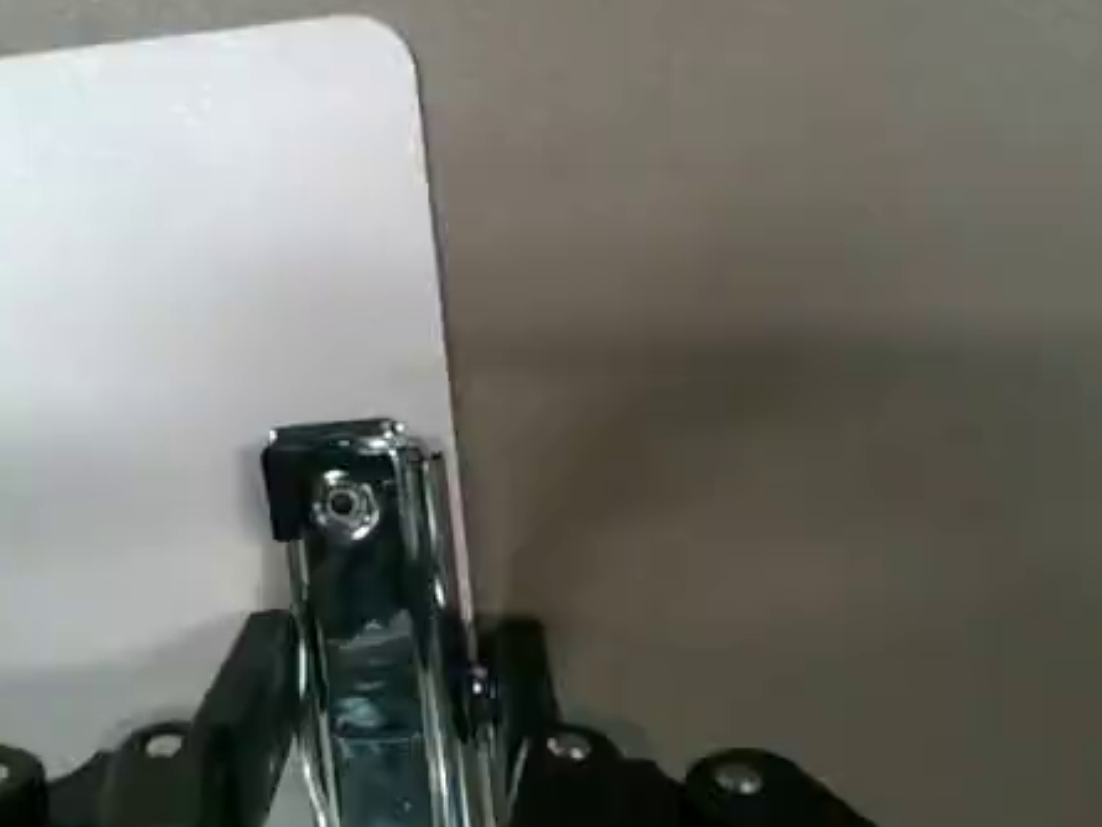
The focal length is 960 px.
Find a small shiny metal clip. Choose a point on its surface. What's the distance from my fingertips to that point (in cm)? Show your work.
Where the fingertips would meet: pixel (401, 667), depth ≈ 15.6 cm
Small shiny metal clip: pixel (394, 736), depth ≈ 14.2 cm
Ahead = object depth − fingertip depth = 14.2 − 15.6 = -1.4 cm
Right of the fingertips ≈ 0.0 cm
Down from the fingertips ≈ 0.6 cm
Distance = √(ahead² + right² + down²) = √((-1.4)² + 0.0² + 0.6²) = 1.5 cm
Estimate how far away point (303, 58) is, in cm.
14.4
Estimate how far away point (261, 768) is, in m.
0.123
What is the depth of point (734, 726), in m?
0.158
